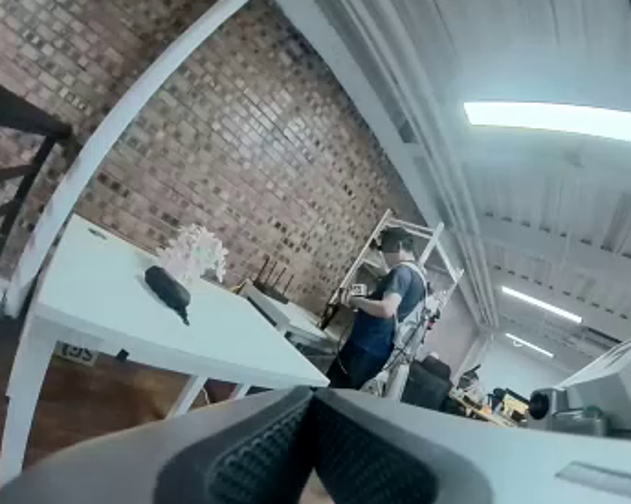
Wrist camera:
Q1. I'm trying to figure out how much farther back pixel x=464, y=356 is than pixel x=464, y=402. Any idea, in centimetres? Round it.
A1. Just about 192 cm.

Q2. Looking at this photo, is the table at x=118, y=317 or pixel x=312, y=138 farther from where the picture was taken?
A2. The more distant is pixel x=312, y=138.

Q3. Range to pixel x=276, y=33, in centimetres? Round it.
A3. It's 148 cm away.

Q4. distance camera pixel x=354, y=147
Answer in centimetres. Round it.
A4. Close to 218 cm.

